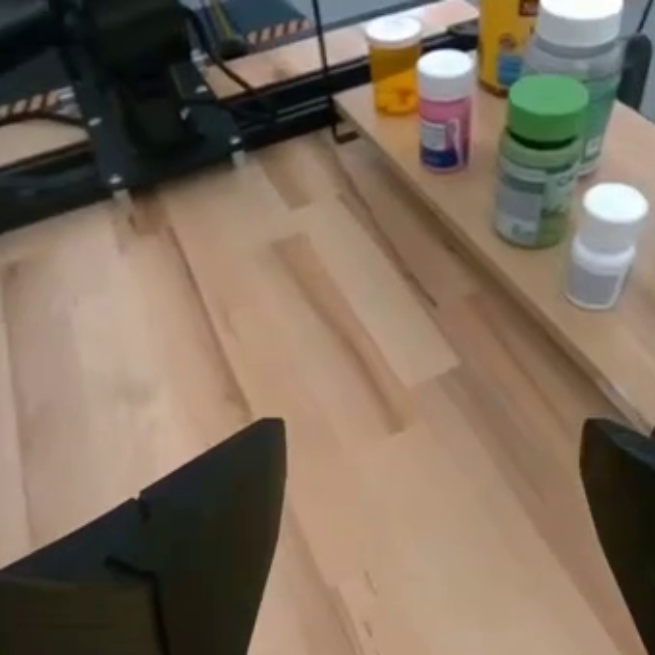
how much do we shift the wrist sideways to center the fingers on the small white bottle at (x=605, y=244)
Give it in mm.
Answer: right: 110 millimetres
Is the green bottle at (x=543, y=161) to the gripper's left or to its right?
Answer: right
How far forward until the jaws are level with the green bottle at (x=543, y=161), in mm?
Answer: 276 millimetres
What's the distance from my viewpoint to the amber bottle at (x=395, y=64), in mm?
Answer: 492 millimetres
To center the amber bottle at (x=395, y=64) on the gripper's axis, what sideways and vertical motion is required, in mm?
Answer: left: 1 millimetre, up: 82 millimetres
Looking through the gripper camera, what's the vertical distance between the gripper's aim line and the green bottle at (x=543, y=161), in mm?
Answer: up: 22 millimetres
